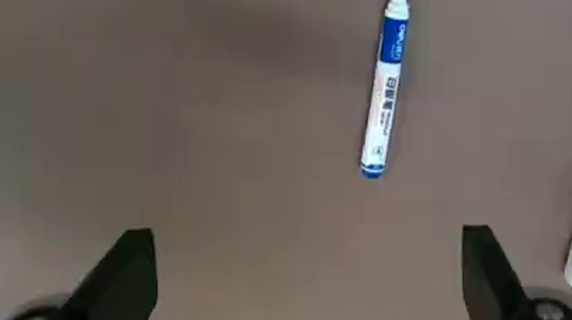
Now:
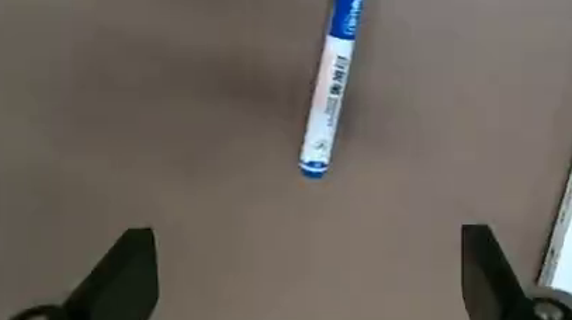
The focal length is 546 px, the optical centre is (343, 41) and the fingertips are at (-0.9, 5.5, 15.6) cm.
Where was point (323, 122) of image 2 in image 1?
[379, 132]
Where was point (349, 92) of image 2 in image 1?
[399, 106]
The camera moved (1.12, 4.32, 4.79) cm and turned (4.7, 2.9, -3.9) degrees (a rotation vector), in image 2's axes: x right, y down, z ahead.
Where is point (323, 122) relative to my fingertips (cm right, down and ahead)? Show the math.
Same point in image 1: (379, 132)
Lens distortion: small
With the camera's turn undone = (379, 132) rotated by (-4.7, -2.9, 3.9) degrees = (344, 180)
Shift in y = 180 - 122 = 58 px
Pixels from centre = 180 - 41 = 139 px
Depth = (focal length * move down - pixels from centre * move ahead) / shift = (546 * 4.32 - 139 * 4.79) / 58 = (2358.72 - 665.81) / 58 = 1692.91 / 58 = 29.2 cm
Right of the camera = (x - centre x) * depth / focal length = (323 - 343) * 29.2 / 546 = -1.1 cm
Down from the camera = (y - centre y) * depth / focal length = (122 - 41) * 29.2 / 546 = 4.3 cm
Offset = (right, down, depth) - fingertips = (-1.1, 4.3, 29.2) - (-0.9, 5.5, 15.6) = (-0.2, -1.2, 13.6) cm
Between the fingers? no
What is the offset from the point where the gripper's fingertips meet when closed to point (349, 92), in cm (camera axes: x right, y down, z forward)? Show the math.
Same point in image 1: (399, 106)
Lens distortion: small
With the camera's turn undone = (399, 106) rotated by (-4.7, -2.9, 3.9) degrees = (366, 154)
Shift in y = 154 - 92 = 62 px
Pixels from centre = 154 - 41 = 113 px
Depth = (focal length * move down - pixels from centre * move ahead) / shift = (546 * 4.32 - 113 * 4.79) / 62 = (2358.72 - 541.27) / 62 = 1817.45 / 62 = 29.3 cm
Right of the camera = (x - centre x) * depth / focal length = (349 - 343) * 29.3 / 546 = 0.3 cm
Down from the camera = (y - centre y) * depth / focal length = (92 - 41) * 29.3 / 546 = 2.7 cm
Offset = (right, down, depth) - fingertips = (0.3, 2.7, 29.3) - (-0.9, 5.5, 15.6) = (1.2, -2.8, 13.7) cm
Between the fingers? no
